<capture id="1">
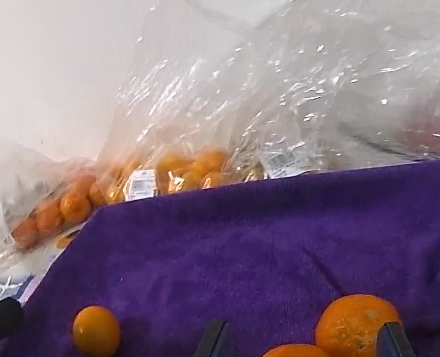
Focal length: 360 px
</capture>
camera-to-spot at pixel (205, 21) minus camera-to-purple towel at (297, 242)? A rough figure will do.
Roughly 3 inches.
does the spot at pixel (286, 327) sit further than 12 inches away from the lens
No.
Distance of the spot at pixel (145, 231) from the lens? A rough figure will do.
Roughly 13 inches.
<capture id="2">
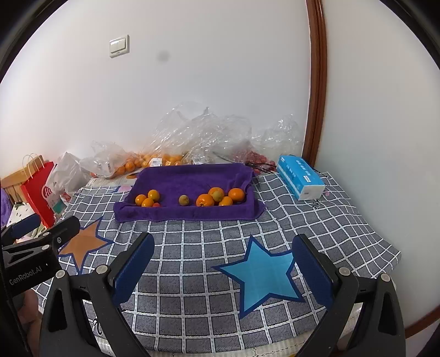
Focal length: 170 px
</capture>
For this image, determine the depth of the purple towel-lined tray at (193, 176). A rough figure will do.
Roughly 21 inches.
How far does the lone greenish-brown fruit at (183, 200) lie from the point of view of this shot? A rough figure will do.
Roughly 16 inches.
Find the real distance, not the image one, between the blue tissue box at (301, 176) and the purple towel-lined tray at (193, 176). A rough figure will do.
Roughly 13 inches.
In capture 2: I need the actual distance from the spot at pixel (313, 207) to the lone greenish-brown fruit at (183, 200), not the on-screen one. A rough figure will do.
Roughly 13 inches.
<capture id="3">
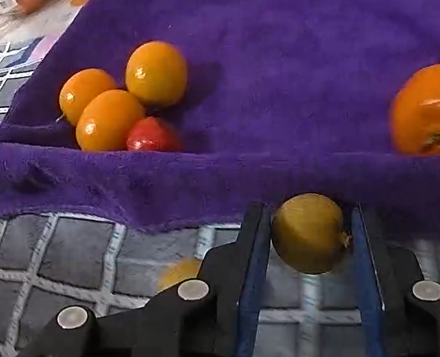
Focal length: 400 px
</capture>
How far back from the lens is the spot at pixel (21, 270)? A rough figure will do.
Roughly 7 inches.
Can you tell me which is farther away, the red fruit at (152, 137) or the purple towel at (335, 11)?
The purple towel.
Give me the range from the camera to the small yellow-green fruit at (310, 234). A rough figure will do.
Roughly 5 inches.
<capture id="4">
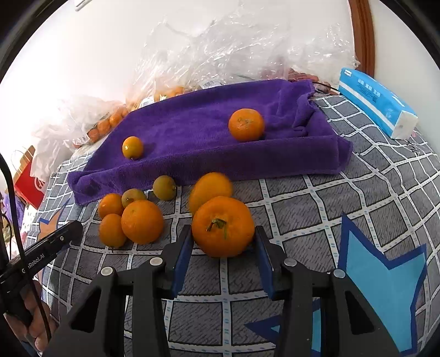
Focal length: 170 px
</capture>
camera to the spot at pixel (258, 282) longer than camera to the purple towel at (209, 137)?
No.
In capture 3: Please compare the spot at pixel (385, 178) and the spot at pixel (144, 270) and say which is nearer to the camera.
The spot at pixel (385, 178).
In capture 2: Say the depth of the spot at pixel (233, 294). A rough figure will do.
Roughly 10 inches.
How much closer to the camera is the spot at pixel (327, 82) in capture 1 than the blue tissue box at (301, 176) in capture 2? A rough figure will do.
6 inches.
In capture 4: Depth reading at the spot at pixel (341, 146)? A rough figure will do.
Roughly 6 inches.
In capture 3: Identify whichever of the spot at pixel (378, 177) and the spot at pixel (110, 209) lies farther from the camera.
The spot at pixel (110, 209).
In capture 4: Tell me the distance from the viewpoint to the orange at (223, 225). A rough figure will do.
Roughly 4 inches.
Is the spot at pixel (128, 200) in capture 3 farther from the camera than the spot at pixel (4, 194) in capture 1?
No.
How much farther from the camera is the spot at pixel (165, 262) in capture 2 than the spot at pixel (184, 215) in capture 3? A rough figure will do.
5 inches.
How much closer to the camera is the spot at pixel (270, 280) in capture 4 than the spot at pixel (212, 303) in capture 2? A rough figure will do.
6 inches.
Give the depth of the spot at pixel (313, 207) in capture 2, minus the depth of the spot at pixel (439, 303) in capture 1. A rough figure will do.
10 inches.
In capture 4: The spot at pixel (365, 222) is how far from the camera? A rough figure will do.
Roughly 4 inches.
